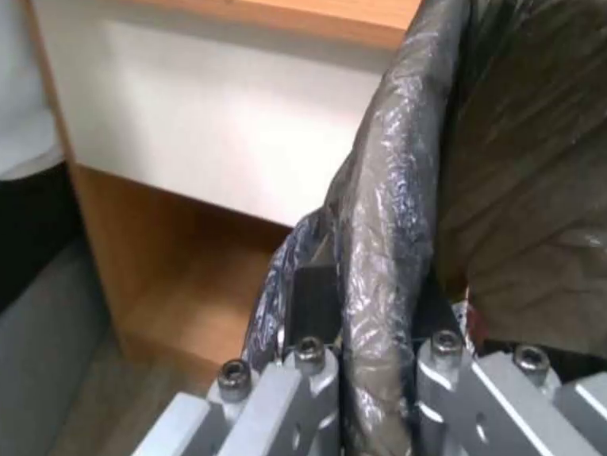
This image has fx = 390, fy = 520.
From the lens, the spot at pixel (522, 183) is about 19.9 centimeters away.
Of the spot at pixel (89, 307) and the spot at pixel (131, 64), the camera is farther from the spot at pixel (89, 307).
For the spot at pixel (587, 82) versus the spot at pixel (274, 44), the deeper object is the spot at pixel (274, 44).
